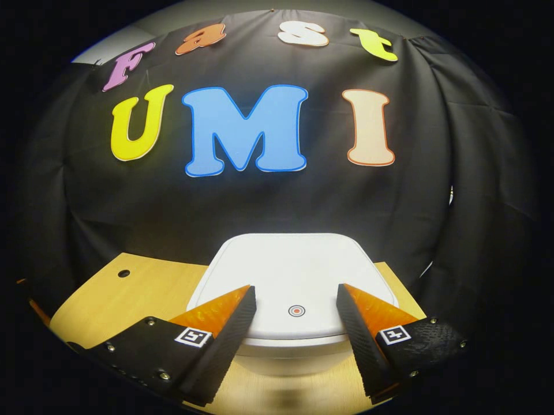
1. ok so the surface at [179, 253] and the white garbage bin @ [289, 271], which one is further away from the camera in this shot
A: the surface at [179, 253] B: the white garbage bin @ [289, 271]
A
2. Camera-to-surface at [239, 210] range?
A: 20.1 inches B: 28.3 inches C: 14.4 inches D: 39.6 inches
A
3. depth check: the surface at [184, 298] vs the surface at [146, 249], which is farther
A: the surface at [184, 298] B: the surface at [146, 249]
B
4. farther from camera: the surface at [377, 312] or the surface at [217, 162]?
A: the surface at [377, 312] B: the surface at [217, 162]
B
5. how far is the surface at [239, 210] from the white garbage bin @ [289, 271] in real life
A: 14.0 inches B: 22.2 inches C: 8.8 inches
A
6. Please tell me the depth of the surface at [442, 188] as seen from the camera.
A: 8.3 inches B: 1.8 inches C: 3.8 inches D: 18.1 inches
D
